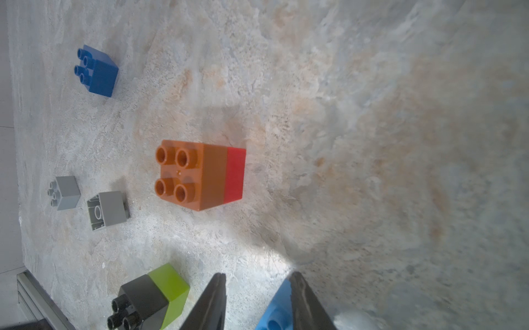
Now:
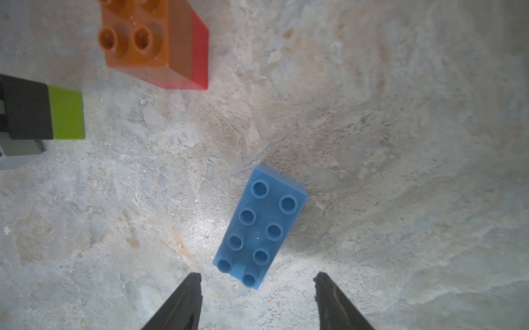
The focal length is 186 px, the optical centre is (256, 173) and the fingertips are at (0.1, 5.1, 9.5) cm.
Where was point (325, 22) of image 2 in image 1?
[360, 156]
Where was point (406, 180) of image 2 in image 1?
out of view
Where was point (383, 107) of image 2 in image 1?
[440, 262]
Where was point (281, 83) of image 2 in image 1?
[310, 207]
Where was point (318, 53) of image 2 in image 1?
[351, 185]
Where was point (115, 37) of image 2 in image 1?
[164, 185]
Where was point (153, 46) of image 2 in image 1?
[187, 196]
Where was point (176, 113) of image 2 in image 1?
[216, 213]
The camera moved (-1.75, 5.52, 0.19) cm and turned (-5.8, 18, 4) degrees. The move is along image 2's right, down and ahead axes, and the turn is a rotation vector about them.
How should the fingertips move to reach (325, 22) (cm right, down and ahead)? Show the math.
Same point in image 1: (360, 156)
Lens distortion: small
With the camera's turn undone = (360, 156) rotated by (5.8, -18, -4) degrees = (292, 135)
Parallax in y = 135 − 22 = 113 px
Pixels from centre = 135 − 173 = -38 px
Depth = (focal length × move down − pixels from centre × move ahead) ÷ parallax = (186 × 5.52 − (-38) × 0.19) ÷ 113 = (1026.72 − (-7.22)) ÷ 113 = 1033.94 ÷ 113 = 9.1 cm
Right of the camera ≈ 3.4 cm
Down from the camera ≈ -6.9 cm
Offset = (right, down, depth) − fingertips = (3.4, -6.9, 9.1) − (0.1, 5.1, 9.5) = (3.3, -12.0, -0.4) cm
Between the fingers? no
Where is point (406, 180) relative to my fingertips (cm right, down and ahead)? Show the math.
Same point in image 1: out of view, so can't triangulate
Estimated depth ≈ 10.5 cm
Right of the camera = (x − centre x) × depth ÷ focal length = (406 − 256) × 10.5 ÷ 186 = 8.5 cm
Down from the camera = (y − centre y) × depth ÷ focal length = (180 − 173) × 10.5 ÷ 186 = 0.4 cm
Offset = (right, down, depth) − fingertips = (8.5, 0.4, 10.5) − (0.1, 5.1, 9.5) = (8.4, -4.7, 1.0) cm
Between the fingers? no
